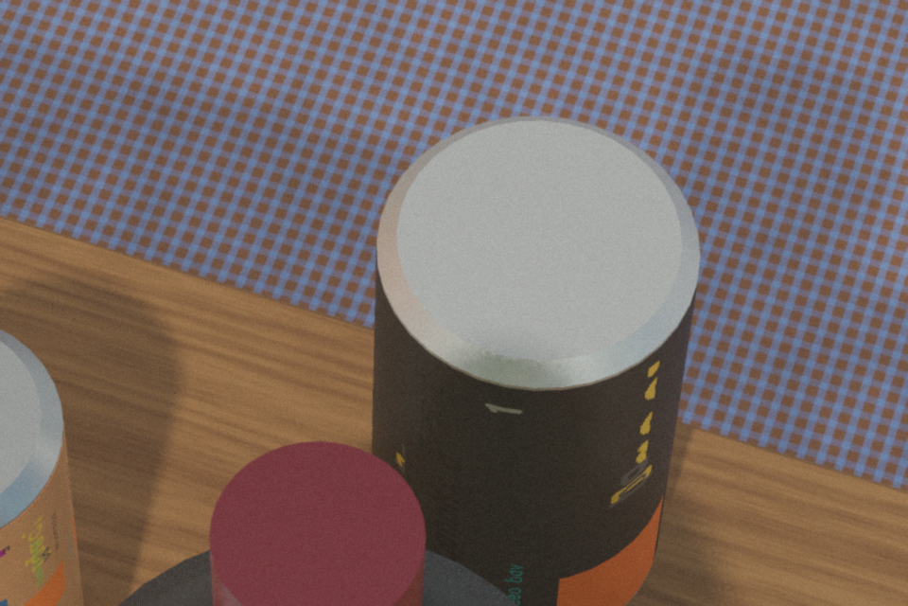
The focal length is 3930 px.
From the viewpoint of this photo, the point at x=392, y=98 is 2.01 m away.
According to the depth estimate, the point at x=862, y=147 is 2.00 m from the camera.
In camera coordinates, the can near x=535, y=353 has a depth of 0.78 m.
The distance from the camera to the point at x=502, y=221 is 0.80 m.
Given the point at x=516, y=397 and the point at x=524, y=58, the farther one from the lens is the point at x=524, y=58.
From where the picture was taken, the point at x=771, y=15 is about 2.05 m away.
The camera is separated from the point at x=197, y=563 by 0.60 m.
